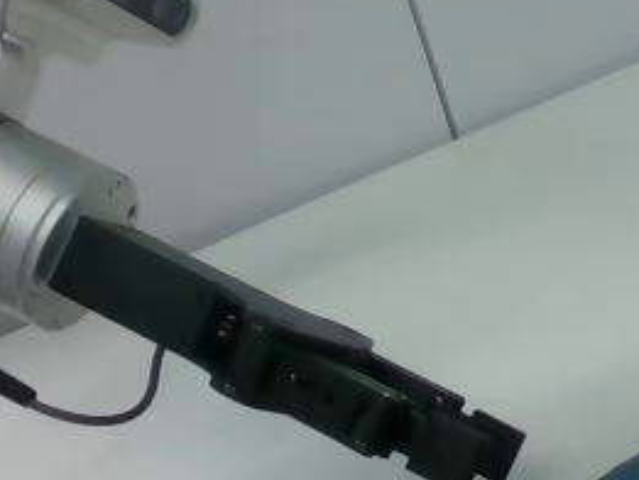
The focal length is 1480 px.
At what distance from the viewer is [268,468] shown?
57.5 centimetres

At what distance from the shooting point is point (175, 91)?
2.705ft

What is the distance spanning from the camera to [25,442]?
2.262ft

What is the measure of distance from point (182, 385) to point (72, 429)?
2.08 inches

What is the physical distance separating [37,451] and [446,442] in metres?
0.298

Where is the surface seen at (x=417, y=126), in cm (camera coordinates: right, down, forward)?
(5.7, -6.7, 86.5)

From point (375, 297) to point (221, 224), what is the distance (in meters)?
0.189

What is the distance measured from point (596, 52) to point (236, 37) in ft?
0.714

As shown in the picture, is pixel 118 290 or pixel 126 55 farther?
pixel 126 55

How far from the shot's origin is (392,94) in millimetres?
856

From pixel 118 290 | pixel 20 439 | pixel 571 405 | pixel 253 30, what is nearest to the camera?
pixel 118 290

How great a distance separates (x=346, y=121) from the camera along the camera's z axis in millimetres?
855

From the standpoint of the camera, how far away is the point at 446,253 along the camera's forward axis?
27.86 inches

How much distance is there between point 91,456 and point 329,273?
0.158m

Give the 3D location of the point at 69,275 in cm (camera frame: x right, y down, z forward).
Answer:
(-7.5, 1.1, 45.2)

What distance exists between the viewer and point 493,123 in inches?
34.41

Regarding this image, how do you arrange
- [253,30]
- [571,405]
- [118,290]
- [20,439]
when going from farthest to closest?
[253,30] > [20,439] > [571,405] > [118,290]

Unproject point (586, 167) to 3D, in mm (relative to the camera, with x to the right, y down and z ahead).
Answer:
(135, -36, 742)

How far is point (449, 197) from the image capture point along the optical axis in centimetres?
77.9

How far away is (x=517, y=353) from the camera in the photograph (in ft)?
1.911

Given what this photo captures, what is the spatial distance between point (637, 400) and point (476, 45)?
382 millimetres
